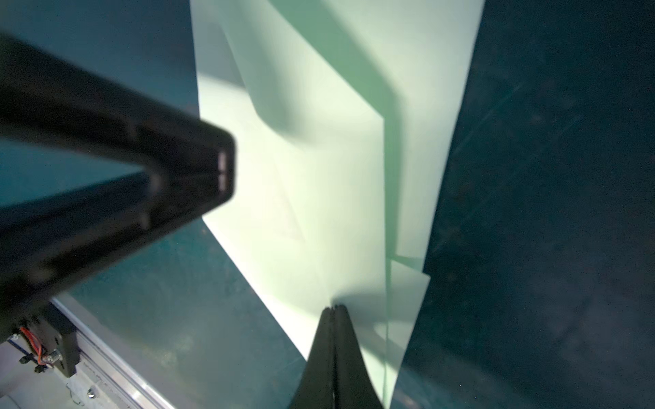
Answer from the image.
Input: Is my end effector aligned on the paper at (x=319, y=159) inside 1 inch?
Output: No
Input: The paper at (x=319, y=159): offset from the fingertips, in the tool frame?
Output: 0.2 centimetres left, then 6.0 centimetres up, then 1.5 centimetres forward
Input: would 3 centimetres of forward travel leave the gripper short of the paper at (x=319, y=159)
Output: No
